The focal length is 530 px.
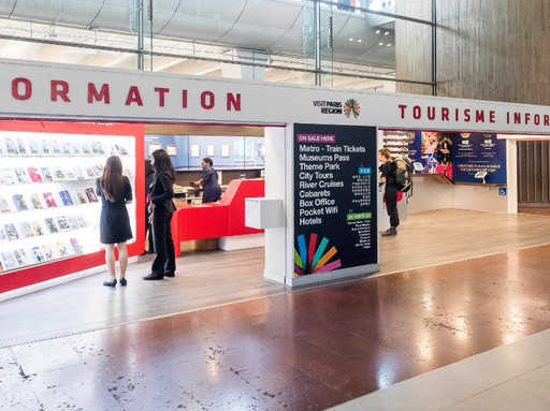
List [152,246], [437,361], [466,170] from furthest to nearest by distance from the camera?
[466,170]
[152,246]
[437,361]

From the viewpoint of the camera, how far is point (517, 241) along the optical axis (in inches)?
347

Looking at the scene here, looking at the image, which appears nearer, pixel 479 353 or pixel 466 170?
pixel 479 353

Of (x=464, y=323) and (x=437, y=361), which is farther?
(x=464, y=323)

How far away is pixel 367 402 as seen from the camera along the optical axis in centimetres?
336

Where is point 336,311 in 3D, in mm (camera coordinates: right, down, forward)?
(594, 977, 5219)

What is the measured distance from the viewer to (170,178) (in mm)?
6372

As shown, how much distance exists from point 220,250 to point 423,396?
539 cm

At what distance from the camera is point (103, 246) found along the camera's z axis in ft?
23.0

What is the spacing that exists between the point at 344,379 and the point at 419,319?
1485 mm

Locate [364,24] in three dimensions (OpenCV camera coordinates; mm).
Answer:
(1797, -3641, 10187)

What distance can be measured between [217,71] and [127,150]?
2605 millimetres

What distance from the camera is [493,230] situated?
33.3 feet

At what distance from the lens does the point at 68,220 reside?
21.6 feet

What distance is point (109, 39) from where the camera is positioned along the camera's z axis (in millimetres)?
7139

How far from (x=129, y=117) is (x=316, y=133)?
7.14 ft

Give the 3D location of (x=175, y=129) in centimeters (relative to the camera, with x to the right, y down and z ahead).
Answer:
(-193, -153, 1035)

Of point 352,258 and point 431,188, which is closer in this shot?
point 352,258

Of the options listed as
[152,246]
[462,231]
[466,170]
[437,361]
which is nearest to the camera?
[437,361]

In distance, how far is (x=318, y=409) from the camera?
3.31m

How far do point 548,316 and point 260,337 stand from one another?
263cm

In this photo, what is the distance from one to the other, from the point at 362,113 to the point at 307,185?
4.04ft

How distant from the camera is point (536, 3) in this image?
36.4 feet
